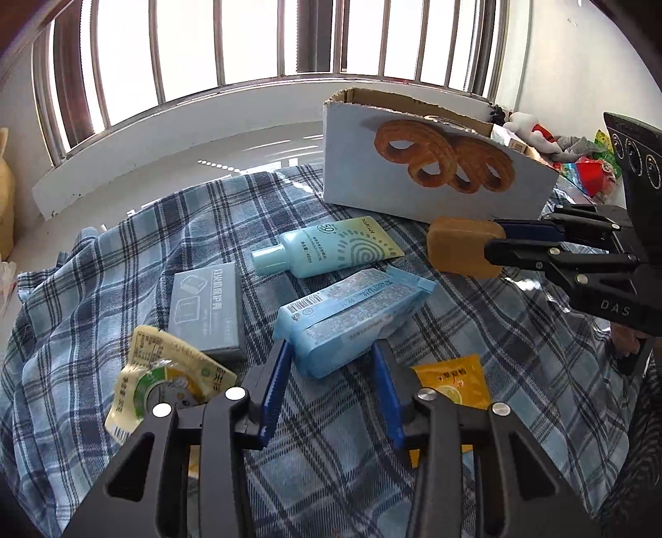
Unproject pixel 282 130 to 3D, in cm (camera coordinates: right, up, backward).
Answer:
(-8.6, 26.4, -39.1)

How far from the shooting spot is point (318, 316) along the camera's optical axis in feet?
0.409

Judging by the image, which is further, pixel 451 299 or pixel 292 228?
pixel 292 228

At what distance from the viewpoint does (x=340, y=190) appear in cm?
21.7

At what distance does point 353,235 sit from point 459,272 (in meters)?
0.085

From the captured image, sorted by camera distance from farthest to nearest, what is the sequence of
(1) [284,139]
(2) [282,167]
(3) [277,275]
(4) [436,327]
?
(1) [284,139] > (2) [282,167] > (3) [277,275] > (4) [436,327]

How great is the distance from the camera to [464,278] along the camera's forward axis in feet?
0.601

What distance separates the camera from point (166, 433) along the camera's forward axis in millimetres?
52

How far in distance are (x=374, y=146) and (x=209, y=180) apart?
213 mm

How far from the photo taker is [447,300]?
0.554ft

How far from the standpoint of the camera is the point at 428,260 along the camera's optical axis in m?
0.193

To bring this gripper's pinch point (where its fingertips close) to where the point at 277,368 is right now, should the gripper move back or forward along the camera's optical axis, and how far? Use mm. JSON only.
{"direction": "back", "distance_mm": 35}

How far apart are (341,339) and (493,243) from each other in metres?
0.111

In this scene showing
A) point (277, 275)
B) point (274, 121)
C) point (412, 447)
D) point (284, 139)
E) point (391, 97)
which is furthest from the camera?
point (274, 121)

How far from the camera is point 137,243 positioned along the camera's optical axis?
19.0 cm

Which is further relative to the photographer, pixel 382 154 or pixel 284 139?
pixel 284 139

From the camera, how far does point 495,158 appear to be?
0.151 meters

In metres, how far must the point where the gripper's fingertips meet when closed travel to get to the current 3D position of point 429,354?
0.063

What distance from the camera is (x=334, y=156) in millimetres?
192

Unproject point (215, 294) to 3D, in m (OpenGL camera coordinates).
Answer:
(-0.069, -0.009, -0.142)

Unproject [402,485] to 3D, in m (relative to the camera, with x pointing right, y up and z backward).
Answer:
(0.036, -0.103, -0.093)

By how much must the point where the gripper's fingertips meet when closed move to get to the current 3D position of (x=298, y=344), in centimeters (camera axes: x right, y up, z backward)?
(-1.5, 0.4, 1.4)

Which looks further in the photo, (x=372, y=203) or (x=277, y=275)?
(x=372, y=203)

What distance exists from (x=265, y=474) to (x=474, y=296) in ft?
0.595

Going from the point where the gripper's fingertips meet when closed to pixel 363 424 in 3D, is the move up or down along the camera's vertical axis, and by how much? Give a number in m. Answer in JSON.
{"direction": "down", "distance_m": 0.040}

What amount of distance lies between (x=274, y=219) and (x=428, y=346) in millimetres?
164

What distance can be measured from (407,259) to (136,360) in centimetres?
19.4
